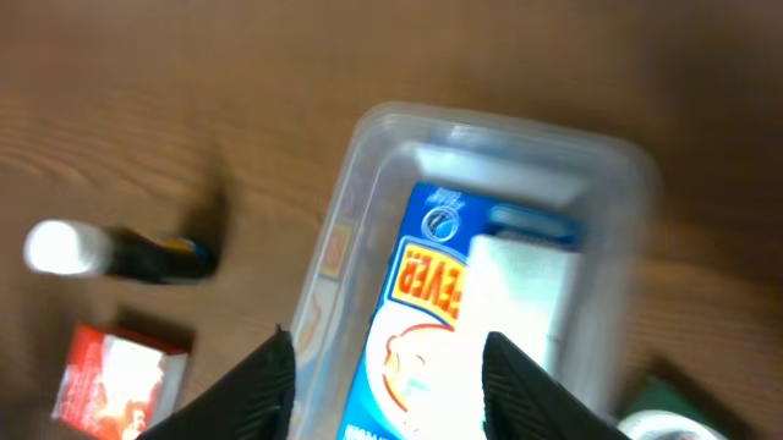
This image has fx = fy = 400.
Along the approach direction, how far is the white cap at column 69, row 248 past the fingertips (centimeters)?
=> approx. 11.7cm
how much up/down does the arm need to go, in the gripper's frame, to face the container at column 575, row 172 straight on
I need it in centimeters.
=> 1.6cm up
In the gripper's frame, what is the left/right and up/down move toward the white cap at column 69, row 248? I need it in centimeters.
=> 17.7cm left; 3.4cm down
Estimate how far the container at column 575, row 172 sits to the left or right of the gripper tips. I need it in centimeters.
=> 8.4cm right
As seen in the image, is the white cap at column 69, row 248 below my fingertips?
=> no
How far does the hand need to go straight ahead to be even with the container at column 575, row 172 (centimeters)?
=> approx. 9.9cm
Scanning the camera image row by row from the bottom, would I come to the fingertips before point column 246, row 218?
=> yes
